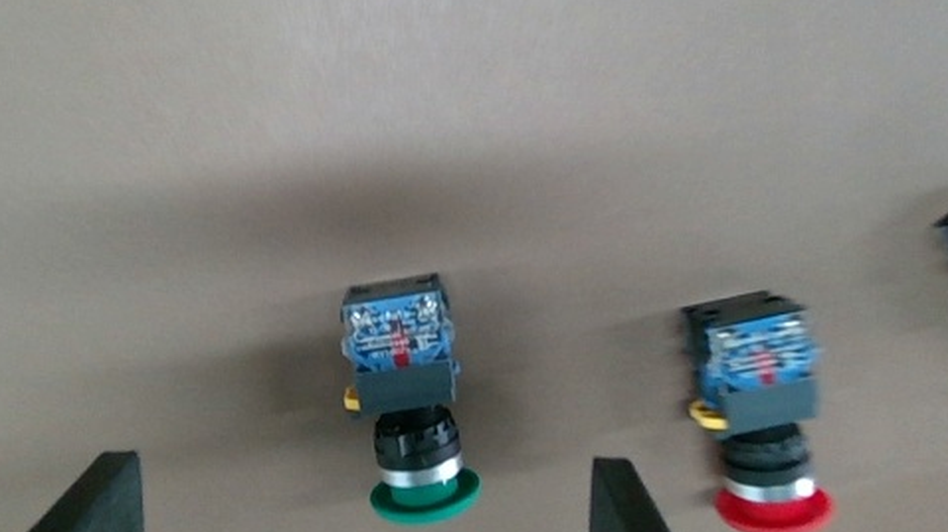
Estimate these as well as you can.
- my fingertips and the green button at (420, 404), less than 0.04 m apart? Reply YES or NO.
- NO.
